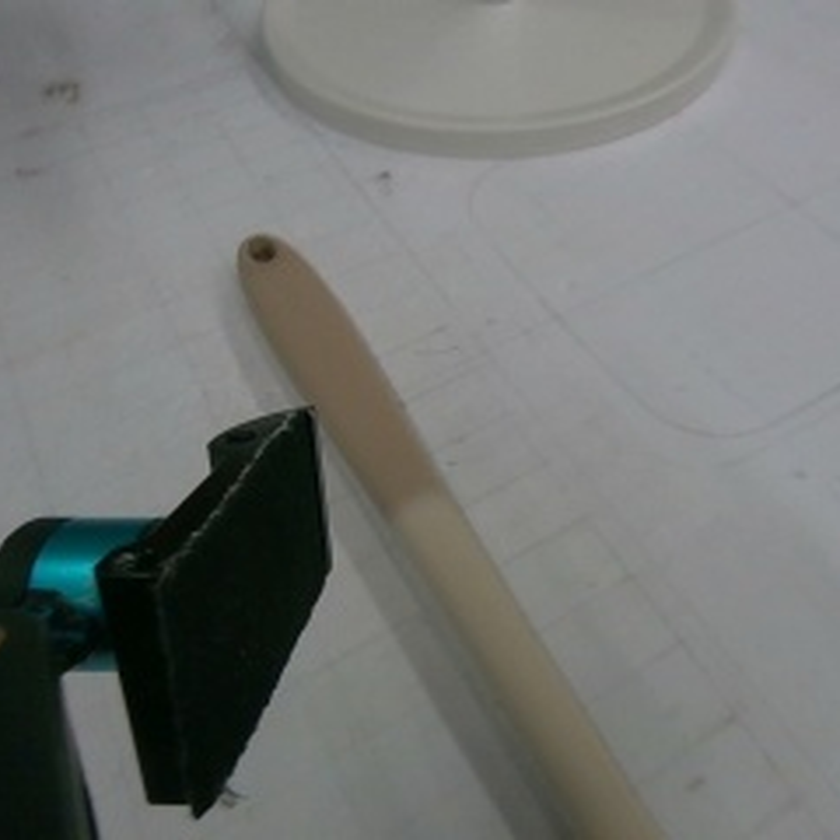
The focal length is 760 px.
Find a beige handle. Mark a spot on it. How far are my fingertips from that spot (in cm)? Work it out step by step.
Where the fingertips would meet: at (587, 463), depth: about 11.2 cm
Beige handle: at (330, 362), depth: about 20.9 cm
Ahead = object depth - fingertip depth = 20.9 - 11.2 = 9.7 cm
Right of the fingertips: about -6.3 cm
Down from the fingertips: about -2.2 cm
Total distance = sqrt(ahead^2 + right^2 + down^2) = sqrt(9.7^2 + (-6.3)^2 + (-2.2)^2) = 11.8 cm
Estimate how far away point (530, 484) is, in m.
0.203
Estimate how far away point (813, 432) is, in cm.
21.1
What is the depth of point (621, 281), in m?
0.247
